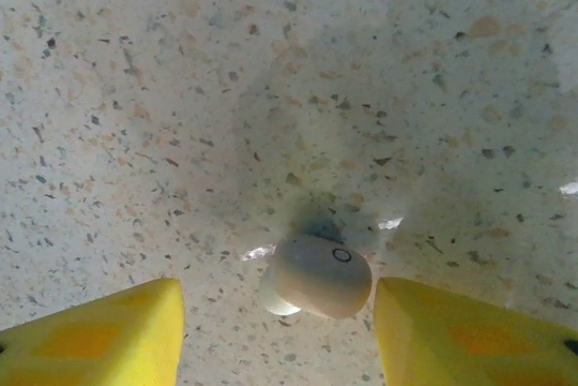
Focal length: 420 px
> In the wrist cam view, is the little white earbud at pixel <317, 276> up or down from where the gripper points, and by how much? (in centimeters) Round it. Reply in plain English.
The up/down offset of the little white earbud at pixel <317, 276> from the tool axis, in the gripper's frame, is 1cm up.
